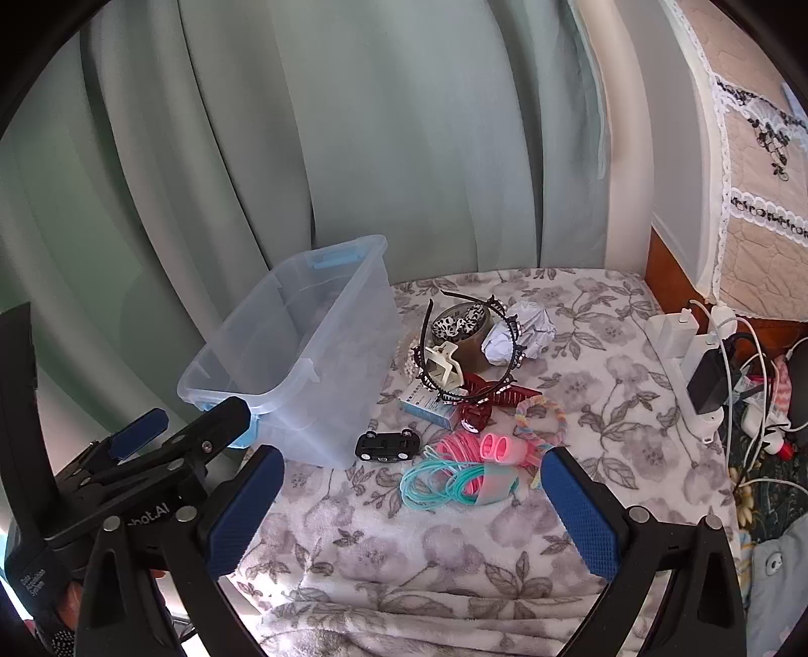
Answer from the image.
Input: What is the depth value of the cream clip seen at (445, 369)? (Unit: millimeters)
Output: ~354 millimeters.
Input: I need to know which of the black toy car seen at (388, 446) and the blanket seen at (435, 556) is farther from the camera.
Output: The black toy car.
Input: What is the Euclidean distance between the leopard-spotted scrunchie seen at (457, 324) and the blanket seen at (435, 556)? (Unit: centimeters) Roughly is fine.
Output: ~25 centimeters.
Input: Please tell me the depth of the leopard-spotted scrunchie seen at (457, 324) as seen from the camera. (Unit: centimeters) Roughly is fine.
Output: ~36 centimeters.
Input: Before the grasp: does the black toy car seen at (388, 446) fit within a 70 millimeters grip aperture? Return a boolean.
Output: True
